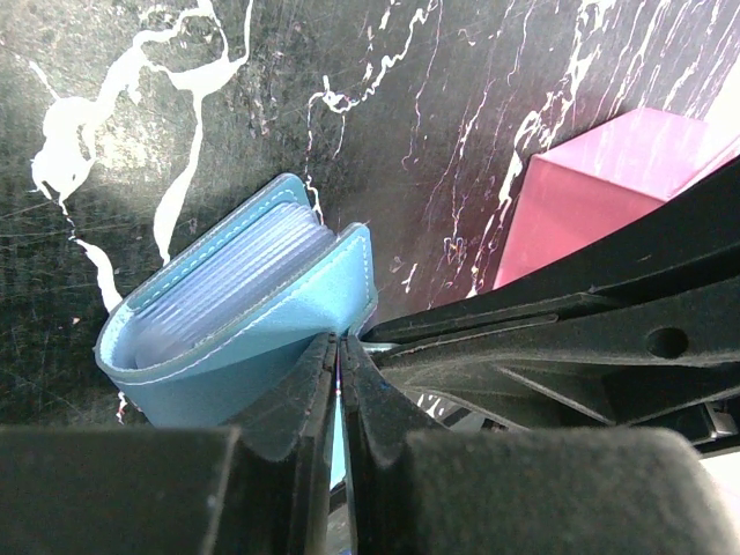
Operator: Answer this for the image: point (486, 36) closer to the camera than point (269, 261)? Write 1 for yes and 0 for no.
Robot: 0
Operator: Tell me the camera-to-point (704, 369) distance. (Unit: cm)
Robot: around 13.9cm
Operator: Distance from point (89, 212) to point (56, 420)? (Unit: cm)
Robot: around 5.6cm
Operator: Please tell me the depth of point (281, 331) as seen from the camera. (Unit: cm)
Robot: around 12.7cm
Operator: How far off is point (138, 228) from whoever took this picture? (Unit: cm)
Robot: around 11.5cm
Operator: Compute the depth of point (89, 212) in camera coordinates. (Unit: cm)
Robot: around 10.5cm
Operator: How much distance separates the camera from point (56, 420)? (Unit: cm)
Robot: around 12.1cm
